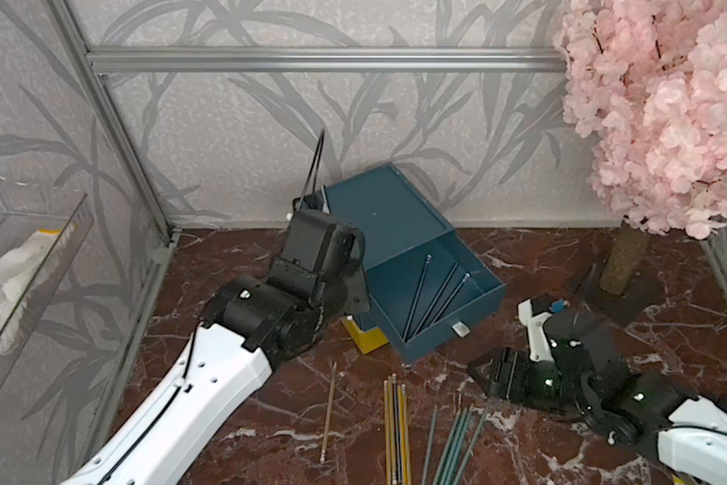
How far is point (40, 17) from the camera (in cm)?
87.1
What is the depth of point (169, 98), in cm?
103.1
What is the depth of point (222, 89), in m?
1.03
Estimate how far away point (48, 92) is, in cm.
89.8
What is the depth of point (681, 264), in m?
1.17
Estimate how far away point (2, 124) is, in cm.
79.8
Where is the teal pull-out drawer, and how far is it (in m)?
(426, 294), 0.925 m
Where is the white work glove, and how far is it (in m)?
(1, 294), 0.648 m
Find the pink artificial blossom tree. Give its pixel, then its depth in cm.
(697, 83), 62.2 cm
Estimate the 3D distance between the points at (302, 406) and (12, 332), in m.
0.44
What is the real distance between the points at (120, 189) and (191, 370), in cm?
79.0
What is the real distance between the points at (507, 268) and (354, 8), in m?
0.56
